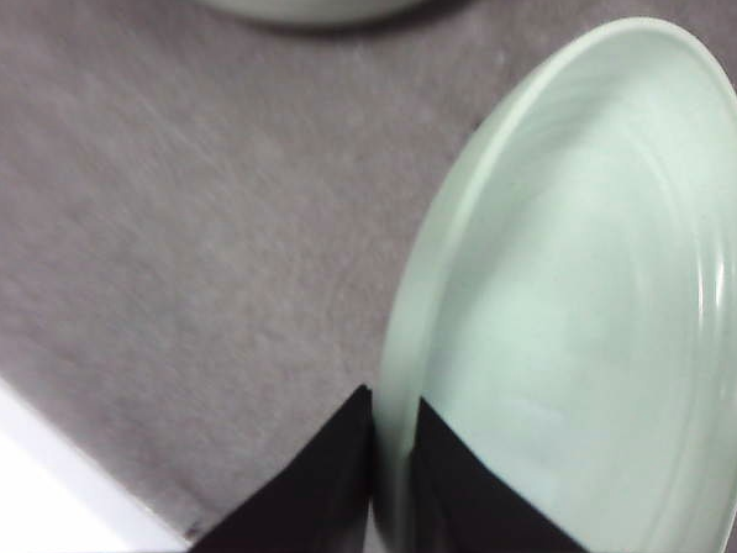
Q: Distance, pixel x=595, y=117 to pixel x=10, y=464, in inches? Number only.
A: 11.3
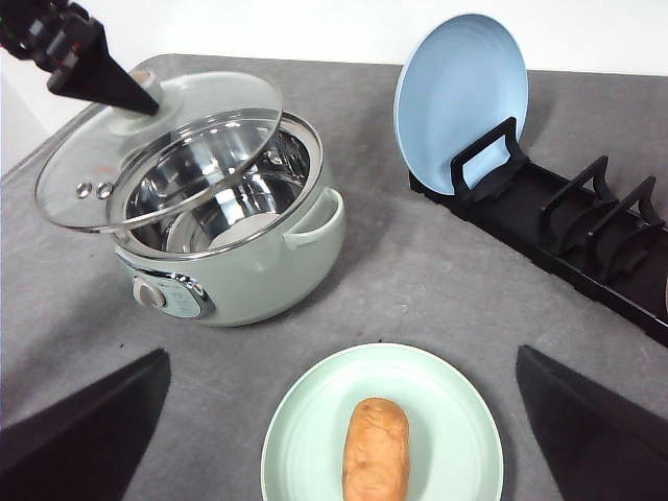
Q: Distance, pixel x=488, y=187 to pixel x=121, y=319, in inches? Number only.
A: 18.6
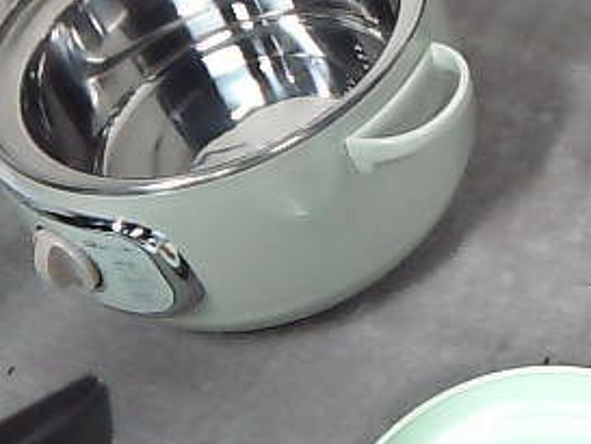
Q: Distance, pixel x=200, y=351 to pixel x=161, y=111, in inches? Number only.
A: 5.5
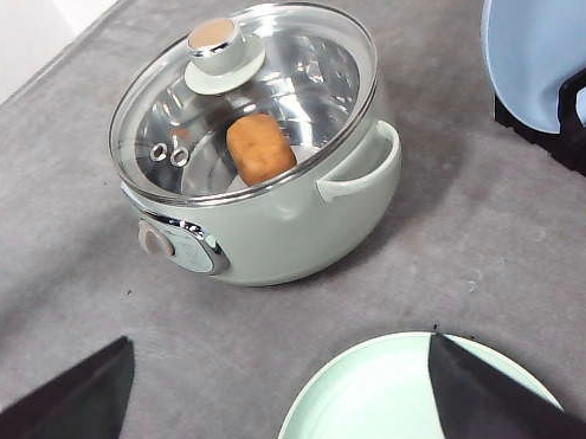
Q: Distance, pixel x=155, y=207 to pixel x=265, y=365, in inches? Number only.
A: 6.2
